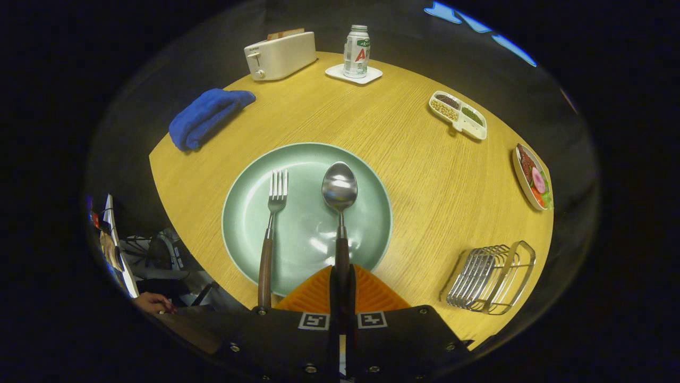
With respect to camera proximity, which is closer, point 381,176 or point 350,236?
point 350,236

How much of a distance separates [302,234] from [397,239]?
118mm

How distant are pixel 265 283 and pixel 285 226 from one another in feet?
0.266

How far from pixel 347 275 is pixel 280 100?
0.394 m

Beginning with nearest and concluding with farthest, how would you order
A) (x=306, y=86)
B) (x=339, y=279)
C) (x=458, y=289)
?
(x=339, y=279)
(x=458, y=289)
(x=306, y=86)

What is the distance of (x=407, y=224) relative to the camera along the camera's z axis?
215 millimetres

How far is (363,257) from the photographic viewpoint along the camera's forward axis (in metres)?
0.182

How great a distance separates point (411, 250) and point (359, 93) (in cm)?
36.9

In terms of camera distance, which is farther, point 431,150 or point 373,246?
point 431,150

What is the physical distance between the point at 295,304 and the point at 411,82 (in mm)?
571

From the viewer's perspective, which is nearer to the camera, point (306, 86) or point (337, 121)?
point (337, 121)

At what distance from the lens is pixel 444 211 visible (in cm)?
22.0

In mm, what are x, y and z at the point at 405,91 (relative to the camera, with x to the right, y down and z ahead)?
(151, -305, 337)

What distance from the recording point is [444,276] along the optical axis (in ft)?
0.597

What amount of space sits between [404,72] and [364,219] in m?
0.548

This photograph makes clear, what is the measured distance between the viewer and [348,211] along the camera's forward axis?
20.9 cm

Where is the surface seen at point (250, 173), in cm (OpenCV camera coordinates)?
(-12.2, -3.7, 20.2)

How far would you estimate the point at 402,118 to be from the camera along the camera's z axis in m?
0.293

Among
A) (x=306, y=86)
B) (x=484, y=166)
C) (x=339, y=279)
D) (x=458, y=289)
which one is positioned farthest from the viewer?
(x=306, y=86)

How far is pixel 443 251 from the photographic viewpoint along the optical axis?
0.645 ft

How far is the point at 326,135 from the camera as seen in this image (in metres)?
0.266

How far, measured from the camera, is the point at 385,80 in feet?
1.169

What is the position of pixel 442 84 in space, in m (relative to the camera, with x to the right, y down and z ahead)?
(0.323, -0.431, 0.381)
